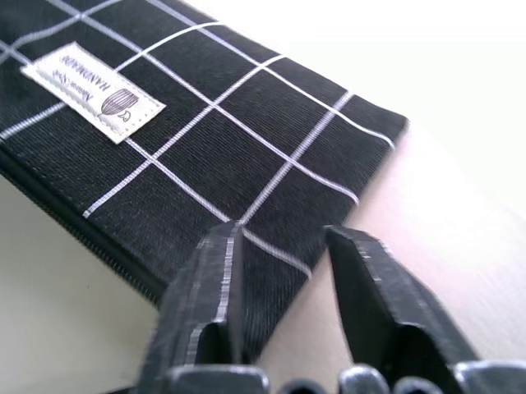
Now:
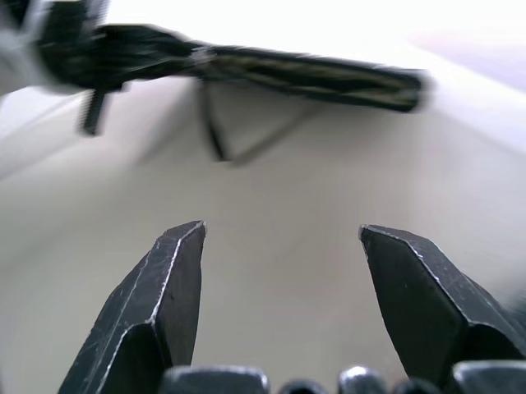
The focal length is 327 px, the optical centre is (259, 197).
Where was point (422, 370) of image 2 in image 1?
on the gripper
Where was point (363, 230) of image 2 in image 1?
on the gripper
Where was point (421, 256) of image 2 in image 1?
on the gripper
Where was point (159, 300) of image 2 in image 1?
on the gripper
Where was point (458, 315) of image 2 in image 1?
on the gripper
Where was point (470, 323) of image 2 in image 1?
on the gripper
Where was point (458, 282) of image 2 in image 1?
on the gripper
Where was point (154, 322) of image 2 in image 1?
on the gripper
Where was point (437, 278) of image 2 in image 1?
on the gripper
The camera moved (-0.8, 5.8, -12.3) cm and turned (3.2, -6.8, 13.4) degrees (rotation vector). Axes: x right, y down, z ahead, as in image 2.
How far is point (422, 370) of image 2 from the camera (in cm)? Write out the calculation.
Match in image 1: it moves with the camera, so can't triangulate
Estimated depth ≈ 6.9 cm
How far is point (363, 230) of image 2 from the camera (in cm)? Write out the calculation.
Match in image 1: it moves with the camera, so can't triangulate
Estimated depth ≈ 10.3 cm
